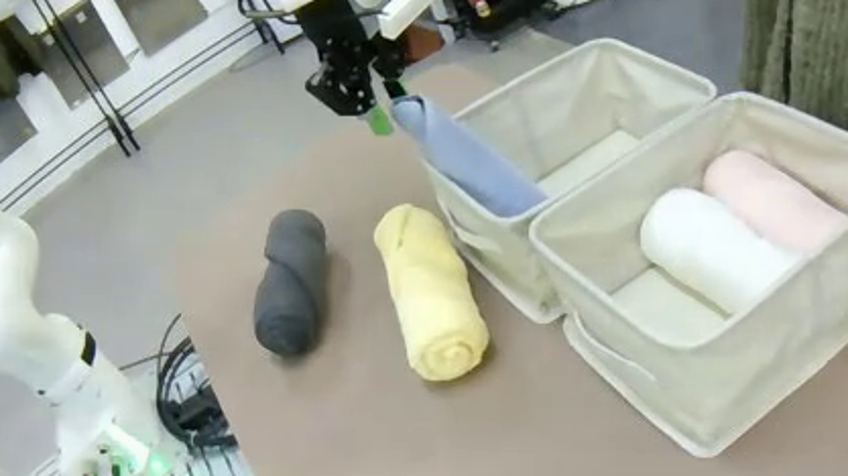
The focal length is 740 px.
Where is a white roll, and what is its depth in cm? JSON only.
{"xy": [694, 239], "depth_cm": 67.9}
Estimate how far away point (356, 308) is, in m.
0.860
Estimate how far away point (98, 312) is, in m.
2.693
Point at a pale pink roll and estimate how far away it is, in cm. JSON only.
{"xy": [753, 188], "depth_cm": 69.9}
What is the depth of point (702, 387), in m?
0.538
